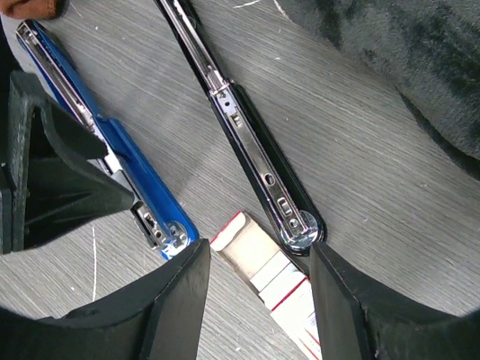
The black blanket at (467, 53): left or right of the hand?
Right
Give the horizontal offset in the image from the fingertips to the brown cloth at (18, 2).
Left by 24.0 cm
Along the approach direction, how far is the brown cloth at (18, 2) past the fingertips?
29.3 cm
What forward distance along the approach axis separates the fingertips from the black blanket at (467, 53)?
5.8 cm
